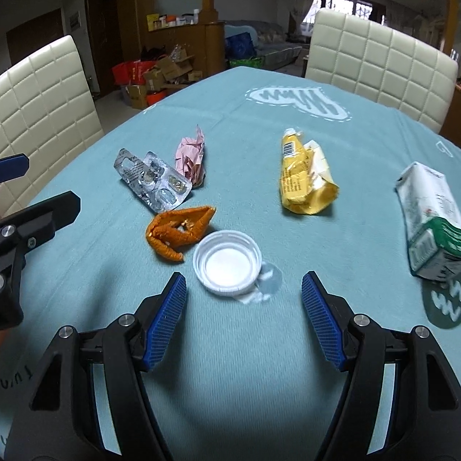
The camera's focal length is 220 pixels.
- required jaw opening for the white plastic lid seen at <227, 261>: 0.040 m
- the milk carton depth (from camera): 0.121 m
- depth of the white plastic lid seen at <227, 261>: 0.134 m
